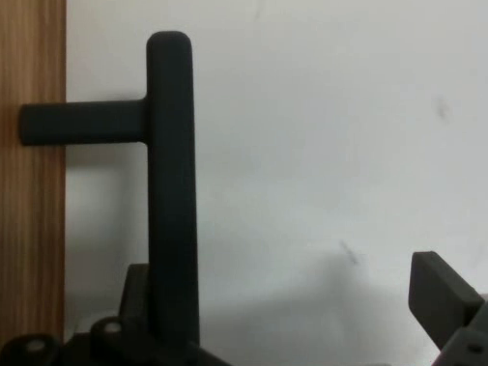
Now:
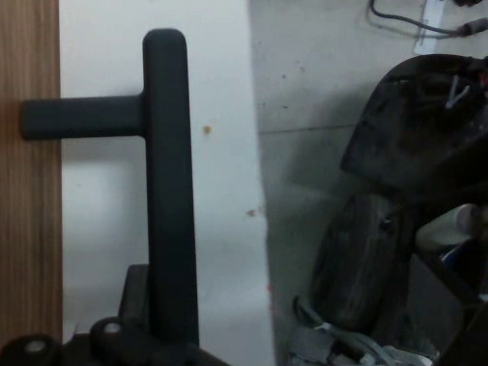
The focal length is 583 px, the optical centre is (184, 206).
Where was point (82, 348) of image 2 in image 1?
on the gripper
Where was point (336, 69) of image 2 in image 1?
out of view
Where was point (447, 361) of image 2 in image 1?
on the gripper
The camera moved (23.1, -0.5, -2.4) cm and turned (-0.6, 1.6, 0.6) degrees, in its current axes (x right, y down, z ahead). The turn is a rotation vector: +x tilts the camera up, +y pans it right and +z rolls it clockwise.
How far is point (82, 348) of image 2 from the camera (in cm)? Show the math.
Same point in image 1: it moves with the camera, so can't triangulate
Depth by eye ≈ 13.8 cm
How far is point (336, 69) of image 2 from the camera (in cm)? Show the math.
Same point in image 1: out of view, so can't triangulate
Depth by eye ≈ 76.0 cm
